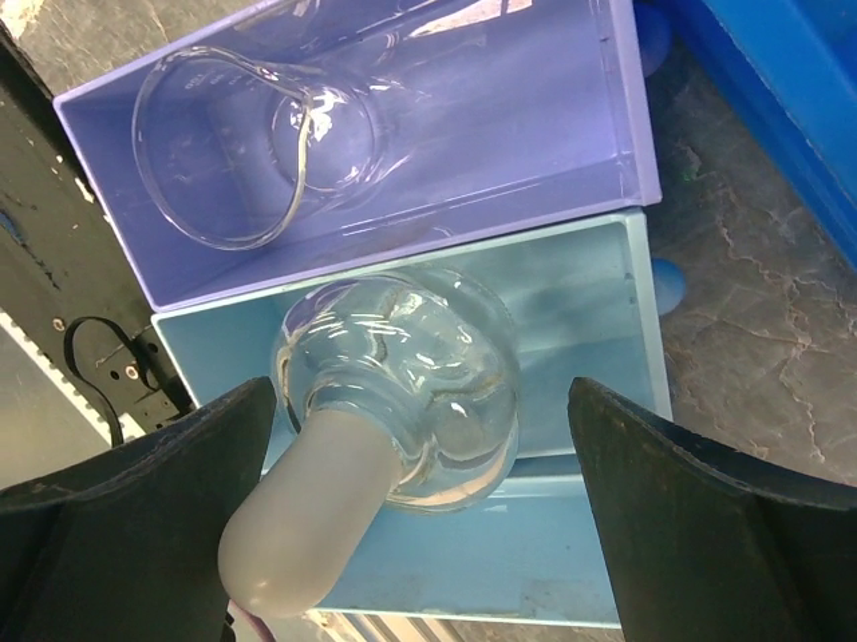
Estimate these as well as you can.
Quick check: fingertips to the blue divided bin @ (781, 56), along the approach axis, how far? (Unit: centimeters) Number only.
2.1
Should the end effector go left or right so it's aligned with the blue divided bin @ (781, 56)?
right
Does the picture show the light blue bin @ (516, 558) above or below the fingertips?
Below.
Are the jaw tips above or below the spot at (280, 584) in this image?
Above.
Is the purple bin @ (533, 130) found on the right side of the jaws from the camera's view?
Yes.
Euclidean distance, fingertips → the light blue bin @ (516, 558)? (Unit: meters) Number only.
0.126
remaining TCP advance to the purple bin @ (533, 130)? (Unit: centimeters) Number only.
9.6
